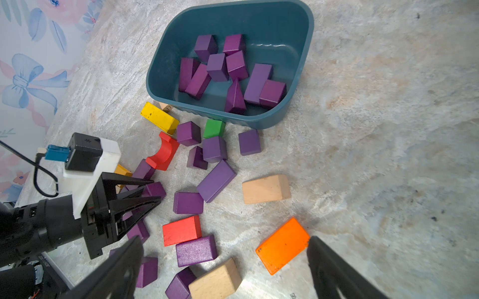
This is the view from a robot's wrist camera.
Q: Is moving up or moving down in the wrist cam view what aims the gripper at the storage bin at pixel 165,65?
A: up
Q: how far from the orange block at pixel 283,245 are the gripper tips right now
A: 5.2 in
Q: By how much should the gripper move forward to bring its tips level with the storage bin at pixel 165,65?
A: 10.5 in
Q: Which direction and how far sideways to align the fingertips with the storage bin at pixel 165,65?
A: 4.5 in left
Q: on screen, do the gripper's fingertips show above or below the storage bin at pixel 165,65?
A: below
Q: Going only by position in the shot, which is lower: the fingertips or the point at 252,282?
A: the point at 252,282
